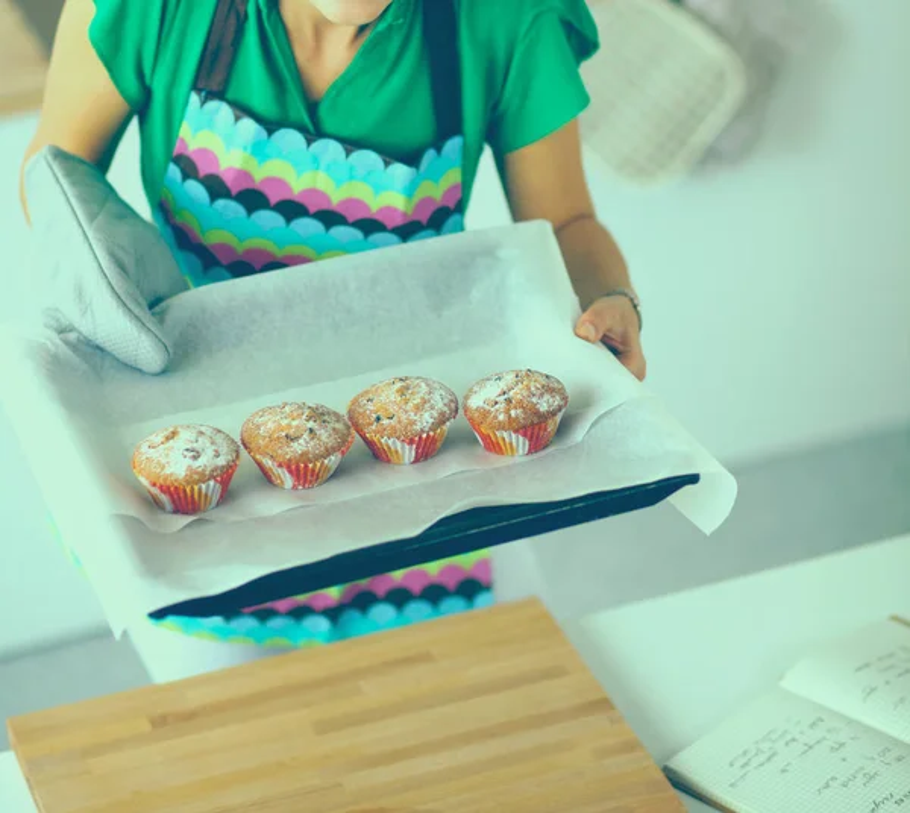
In reality, the muffin @ (298, 443) is 8 centimetres wide.
